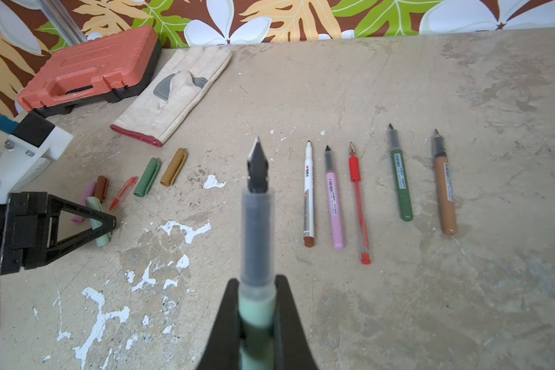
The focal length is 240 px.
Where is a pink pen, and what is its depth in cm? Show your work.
Position in the image: (332, 181)
Endpoints: (327, 145), (339, 249)
Size in the image = sqrt((339 - 327)^2 + (249 - 145)^2) = 105 px
Physical size: about 12.0 cm
Depth = focal length * physical size / size in the image = 240 * 12.0 / 105 = 27.4 cm
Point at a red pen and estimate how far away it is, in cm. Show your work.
Position in the image: (355, 173)
Endpoints: (351, 142), (366, 264)
Size in the image = sqrt((366 - 351)^2 + (264 - 142)^2) = 123 px
Physical size: about 13.5 cm
Depth = focal length * physical size / size in the image = 240 * 13.5 / 123 = 26.3 cm
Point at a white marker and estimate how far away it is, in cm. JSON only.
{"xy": [308, 218], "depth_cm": 25.0}
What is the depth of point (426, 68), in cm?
35.6
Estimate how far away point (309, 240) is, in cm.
24.0
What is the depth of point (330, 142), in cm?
31.4
